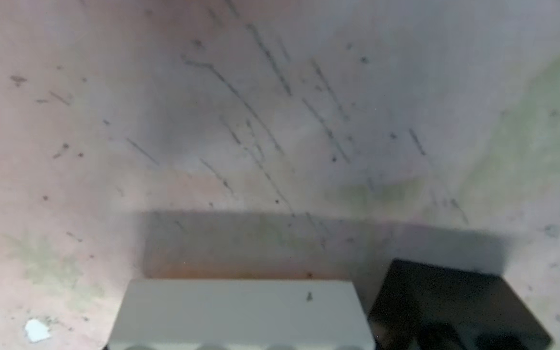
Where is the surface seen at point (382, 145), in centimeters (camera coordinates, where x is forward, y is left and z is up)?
(8.3, -2.4, 0.7)

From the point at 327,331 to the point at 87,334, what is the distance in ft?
0.293

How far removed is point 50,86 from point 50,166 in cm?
2.2

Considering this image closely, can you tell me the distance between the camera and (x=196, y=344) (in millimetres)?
71

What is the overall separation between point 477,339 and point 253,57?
81mm

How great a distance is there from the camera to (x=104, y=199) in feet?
0.285

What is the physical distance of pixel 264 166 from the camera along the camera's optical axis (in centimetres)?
8.4

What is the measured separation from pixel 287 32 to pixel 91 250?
0.083 meters

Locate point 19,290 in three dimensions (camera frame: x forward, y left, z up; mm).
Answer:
(101, 90, -37)

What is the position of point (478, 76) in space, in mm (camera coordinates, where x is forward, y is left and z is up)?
(77, -42, 20)

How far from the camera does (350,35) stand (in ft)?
0.235

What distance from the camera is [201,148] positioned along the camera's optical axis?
8.1cm

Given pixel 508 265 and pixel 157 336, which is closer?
pixel 157 336

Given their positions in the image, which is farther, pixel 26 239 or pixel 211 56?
pixel 26 239

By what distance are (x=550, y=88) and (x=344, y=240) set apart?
56 mm

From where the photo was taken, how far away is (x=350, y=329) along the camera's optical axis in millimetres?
80

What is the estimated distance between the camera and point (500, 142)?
0.277ft

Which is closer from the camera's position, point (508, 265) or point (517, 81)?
point (517, 81)

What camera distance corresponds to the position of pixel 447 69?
2.99 inches

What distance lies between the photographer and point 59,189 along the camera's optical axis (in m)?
0.085

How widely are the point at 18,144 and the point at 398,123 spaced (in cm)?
9.8
